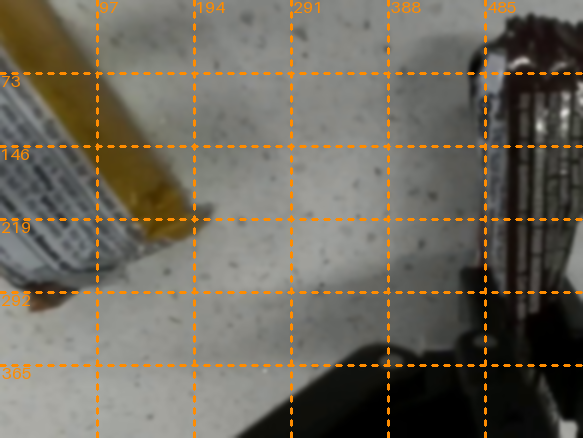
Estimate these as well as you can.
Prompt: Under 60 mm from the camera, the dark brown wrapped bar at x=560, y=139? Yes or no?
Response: No

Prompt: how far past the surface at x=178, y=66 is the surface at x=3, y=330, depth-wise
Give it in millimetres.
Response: ~41 mm

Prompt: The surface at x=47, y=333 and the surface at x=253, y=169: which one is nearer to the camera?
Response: The surface at x=253, y=169

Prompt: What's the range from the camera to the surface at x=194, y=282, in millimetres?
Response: ~188 mm

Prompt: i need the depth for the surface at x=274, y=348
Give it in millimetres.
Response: ~197 mm

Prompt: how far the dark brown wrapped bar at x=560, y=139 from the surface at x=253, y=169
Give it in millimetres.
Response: ~78 mm

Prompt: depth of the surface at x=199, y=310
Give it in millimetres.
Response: ~193 mm

